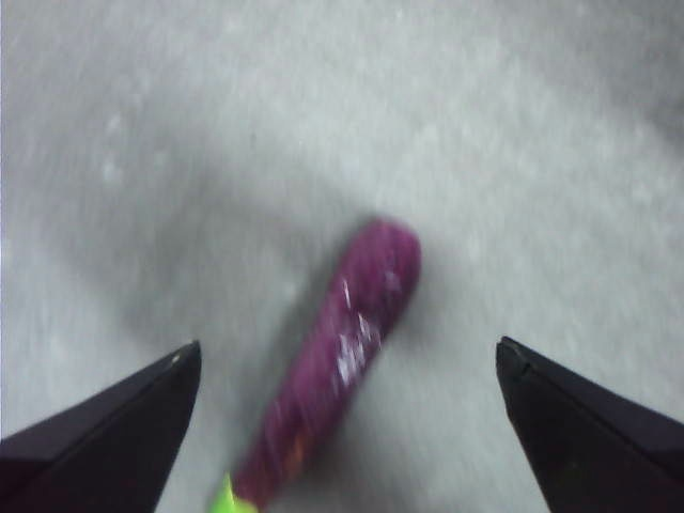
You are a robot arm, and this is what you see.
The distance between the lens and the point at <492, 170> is 0.267 meters.
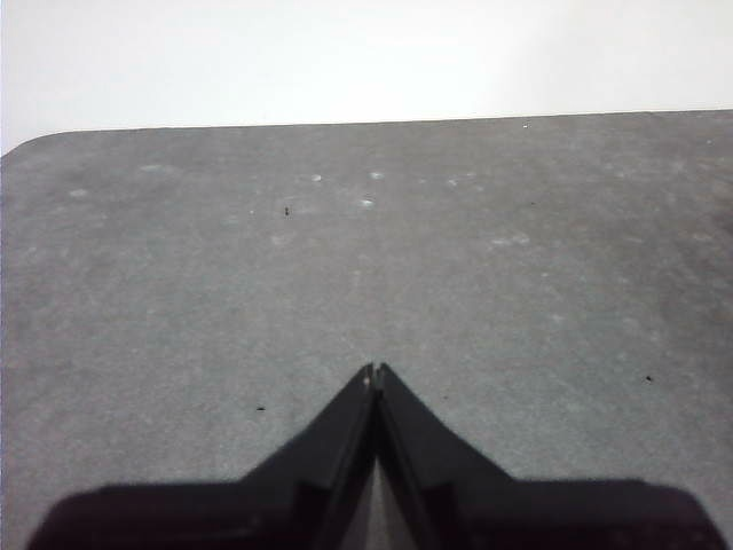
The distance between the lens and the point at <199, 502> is 0.054 meters.
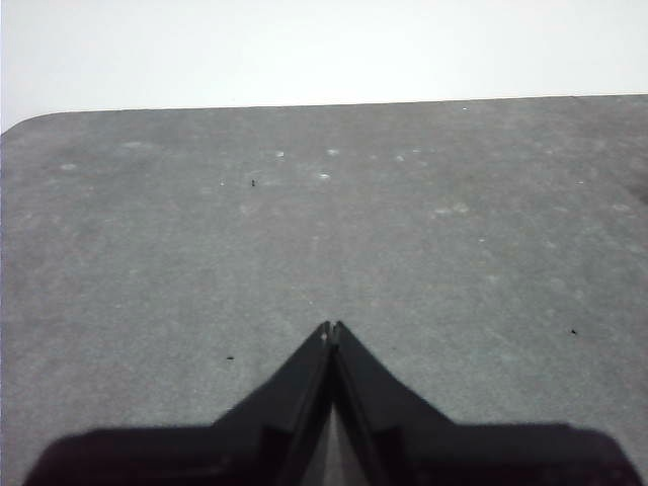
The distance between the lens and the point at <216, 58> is 0.668 meters.
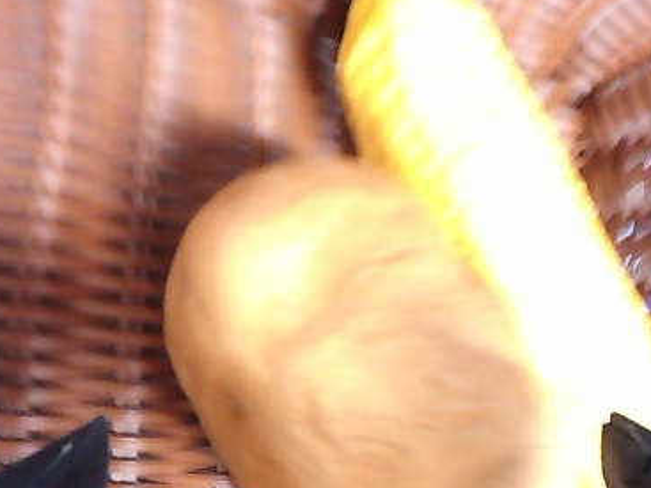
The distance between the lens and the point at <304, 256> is 0.163 meters.
